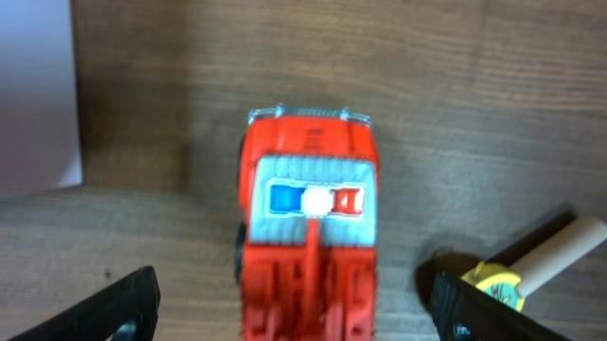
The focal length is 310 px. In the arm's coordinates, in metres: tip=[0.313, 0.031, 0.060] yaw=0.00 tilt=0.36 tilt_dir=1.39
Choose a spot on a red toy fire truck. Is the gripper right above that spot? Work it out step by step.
Red toy fire truck: pixel (308, 238)
Where the gripper would land: (299, 282)
Offset right in the picture ≈ 0.002 m
Offset up in the picture ≈ 0.013 m
Picture right, in the arm's axes = (cos(yaw), sin(yaw)) = (cos(0.00), sin(0.00)) = (1.000, 0.000)
Picture up, in the arm's axes = (-sin(yaw), cos(yaw)) = (0.000, 1.000)
Move = offset right × picture right + offset up × picture up = 0.002 × (1.000, 0.000) + 0.013 × (0.000, 1.000) = (0.002, 0.013) m
Target = tip + move = (0.313, 0.031) + (0.002, 0.013) = (0.315, 0.044) m
Distance to move = √(0.002² + 0.013²) = 0.013 m
Lined up (within 0.02 m)? 0.013 < 0.02, so yes
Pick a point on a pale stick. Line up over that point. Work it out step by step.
Pale stick: pixel (536, 265)
Where the gripper would land: (299, 282)
Offset right in the picture ≈ 0.127 m
Offset up in the picture ≈ -0.020 m, ignoring height (the point only appears above the landing spot because of the viewpoint)
Picture right, in the arm's axes = (cos(yaw), sin(yaw)) = (cos(0.00), sin(0.00)) = (1.000, 0.000)
Picture up, in the arm's axes = (-sin(yaw), cos(yaw)) = (0.000, 1.000)
Move = offset right × picture right + offset up × picture up = 0.127 × (1.000, 0.000) + (-0.020) × (0.000, 1.000) = (0.127, -0.020) m
Target = tip + move = (0.313, 0.031) + (0.127, -0.020) = (0.440, 0.011) m
Distance to move = √(0.127² + (-0.020)²) = 0.129 m
Lined up to begin with (within 0.02 m)? 0.129 ≥ 0.02, so no
